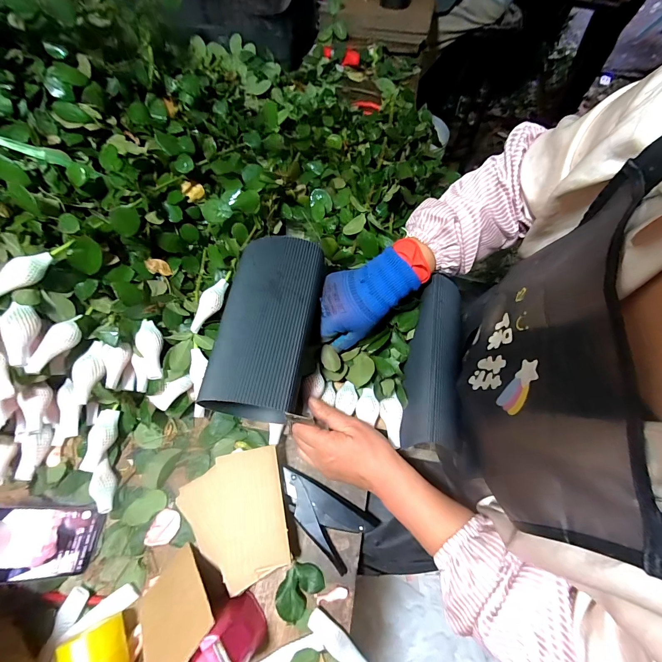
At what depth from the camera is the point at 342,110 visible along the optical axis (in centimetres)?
75.7

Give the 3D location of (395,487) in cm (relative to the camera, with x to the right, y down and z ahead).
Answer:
(7.1, 17.2, 36.2)

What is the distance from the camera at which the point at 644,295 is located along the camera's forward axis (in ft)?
0.67

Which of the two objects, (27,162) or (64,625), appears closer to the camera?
(64,625)

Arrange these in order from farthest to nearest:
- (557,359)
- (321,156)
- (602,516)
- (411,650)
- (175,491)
(411,650)
(321,156)
(175,491)
(557,359)
(602,516)

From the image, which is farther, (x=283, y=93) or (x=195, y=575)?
(x=283, y=93)

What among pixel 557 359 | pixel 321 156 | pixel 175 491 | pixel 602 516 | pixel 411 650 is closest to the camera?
pixel 602 516

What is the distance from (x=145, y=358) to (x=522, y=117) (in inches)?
110.63

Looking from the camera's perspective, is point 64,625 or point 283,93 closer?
point 64,625

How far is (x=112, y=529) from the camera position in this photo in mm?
441

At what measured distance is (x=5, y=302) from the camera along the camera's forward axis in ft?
1.27

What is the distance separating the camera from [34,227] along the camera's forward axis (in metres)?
0.42

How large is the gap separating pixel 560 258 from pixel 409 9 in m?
1.19

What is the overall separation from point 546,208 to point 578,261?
88 millimetres

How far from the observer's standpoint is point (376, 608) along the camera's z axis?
81.9 centimetres

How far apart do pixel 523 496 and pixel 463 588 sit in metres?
0.12

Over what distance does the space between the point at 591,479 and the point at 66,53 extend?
2.719 ft

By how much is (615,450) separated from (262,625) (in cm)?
41.8

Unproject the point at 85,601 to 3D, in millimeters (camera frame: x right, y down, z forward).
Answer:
(-297, 327, 399)

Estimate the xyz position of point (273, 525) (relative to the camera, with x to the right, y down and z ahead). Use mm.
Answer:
(-72, 244, 414)

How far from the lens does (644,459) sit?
7.24 inches

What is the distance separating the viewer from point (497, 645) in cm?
27.8

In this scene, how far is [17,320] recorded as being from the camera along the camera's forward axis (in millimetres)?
384
